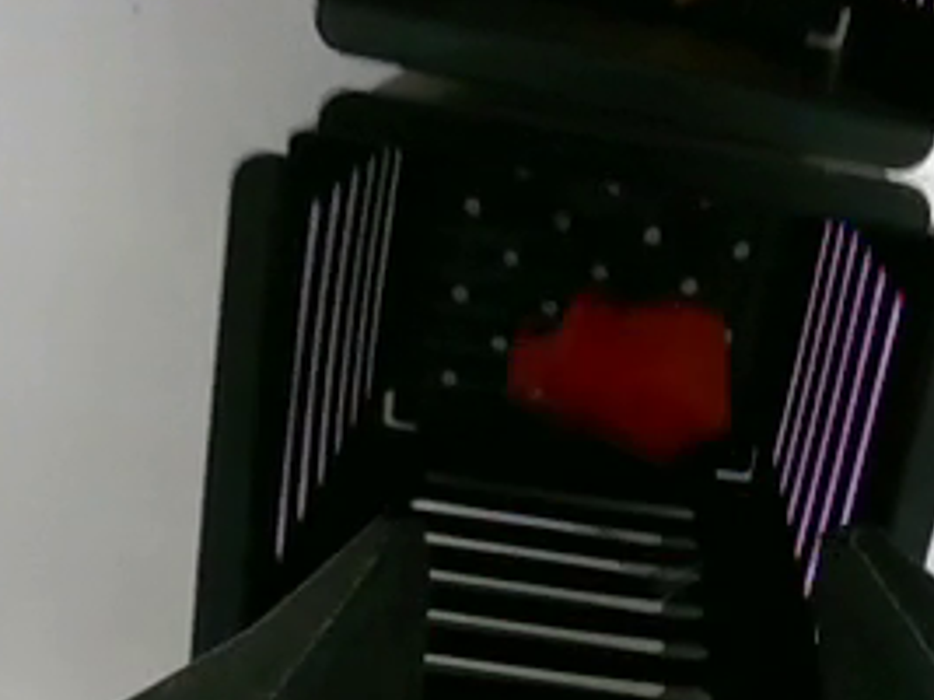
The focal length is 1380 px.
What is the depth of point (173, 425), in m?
0.271
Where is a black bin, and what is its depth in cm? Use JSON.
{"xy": [624, 642], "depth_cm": 20.4}
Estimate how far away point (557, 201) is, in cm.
25.6
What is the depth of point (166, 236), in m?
0.260
